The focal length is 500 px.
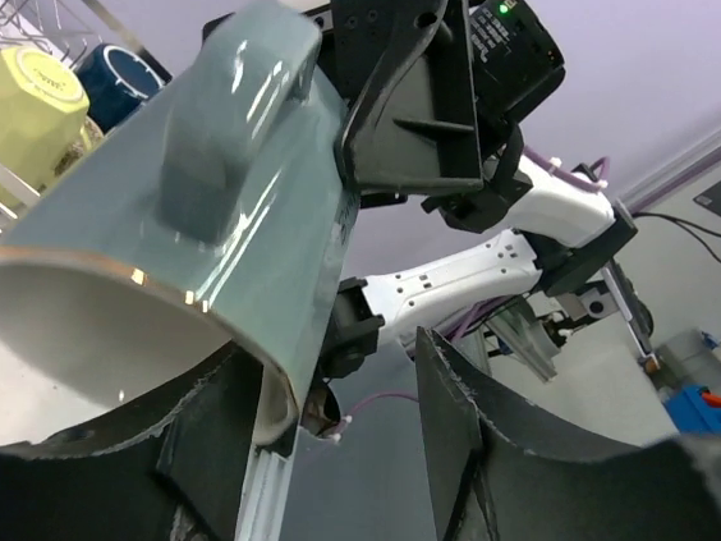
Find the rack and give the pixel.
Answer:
(9, 7)

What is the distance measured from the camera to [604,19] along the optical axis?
0.644 meters

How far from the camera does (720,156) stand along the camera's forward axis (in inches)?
27.89

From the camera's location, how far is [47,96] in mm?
362

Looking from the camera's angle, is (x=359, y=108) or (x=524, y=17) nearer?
(x=359, y=108)

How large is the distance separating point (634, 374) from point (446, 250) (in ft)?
8.548

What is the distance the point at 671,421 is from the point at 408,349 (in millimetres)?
2444

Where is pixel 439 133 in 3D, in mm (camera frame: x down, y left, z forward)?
(-53, -31, 194)

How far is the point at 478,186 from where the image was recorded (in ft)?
0.658

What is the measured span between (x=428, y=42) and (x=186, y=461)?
0.160 meters

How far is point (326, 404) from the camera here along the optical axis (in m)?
0.622

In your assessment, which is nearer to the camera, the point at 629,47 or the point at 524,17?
the point at 524,17

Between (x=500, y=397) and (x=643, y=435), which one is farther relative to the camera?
(x=643, y=435)

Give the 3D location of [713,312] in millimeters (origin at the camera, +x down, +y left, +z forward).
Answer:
(241, -2016, 2802)

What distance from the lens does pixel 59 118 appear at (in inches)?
14.46

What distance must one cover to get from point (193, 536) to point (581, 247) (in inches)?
19.73

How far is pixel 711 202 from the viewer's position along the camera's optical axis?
87.5 centimetres

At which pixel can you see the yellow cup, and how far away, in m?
(22, 96), 0.352 m

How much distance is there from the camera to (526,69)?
0.272 meters
